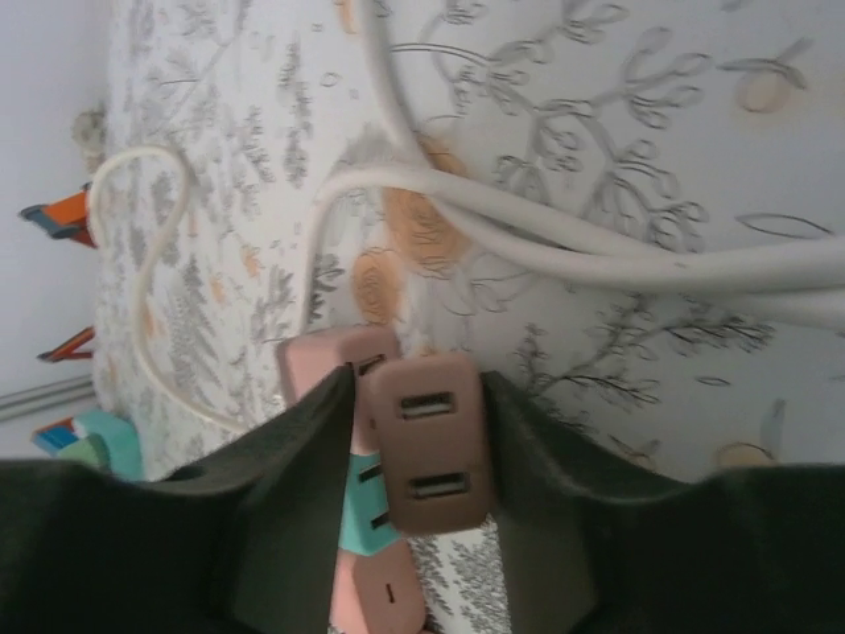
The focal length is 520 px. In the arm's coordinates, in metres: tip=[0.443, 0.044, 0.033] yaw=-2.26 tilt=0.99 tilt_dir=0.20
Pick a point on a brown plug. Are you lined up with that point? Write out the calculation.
Brown plug: at (429, 443)
Going straight down, the gripper lands at: (461, 366)
Offset right in the image ~ 0.022 m (measured in the arm's xy plane; from this camera angle, the point appears left of the landing spot)
Offset up in the image ~ -0.004 m
Image right, in the arm's axes = (cos(yaw), sin(yaw)) = (cos(-2.26), sin(-2.26)) = (-0.636, -0.772)
Image up, in the arm's axes = (-sin(yaw), cos(yaw)) = (0.772, -0.636)
Move = offset right * image right + offset up * image up = 0.022 * (-0.636, -0.772) + (-0.004) * (0.772, -0.636) = (-0.017, -0.014) m
Goal = tip + move = (0.443, 0.044) + (-0.017, -0.014) = (0.426, 0.030) m
Length of the move = sqrt((-0.017)**2 + (-0.014)**2) = 0.022 m
Lined up (within 0.02 m)? 0.022 >= 0.02, so no
